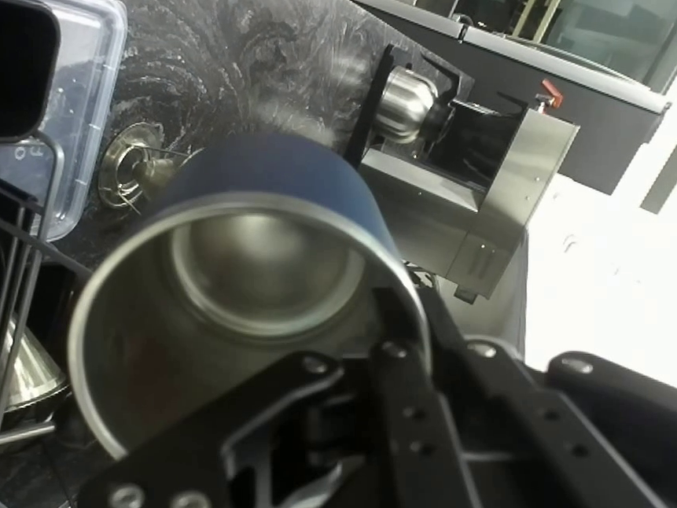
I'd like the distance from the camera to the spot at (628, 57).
Maybe 452.1cm.
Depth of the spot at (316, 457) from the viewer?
12.3cm.
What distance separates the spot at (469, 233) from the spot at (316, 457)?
Approximately 130.6cm.
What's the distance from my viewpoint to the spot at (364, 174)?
The camera is 138.1cm from the spot at (364, 174).
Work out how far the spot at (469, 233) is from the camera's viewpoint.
I'd say 138.8cm.
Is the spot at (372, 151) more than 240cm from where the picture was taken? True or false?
False.
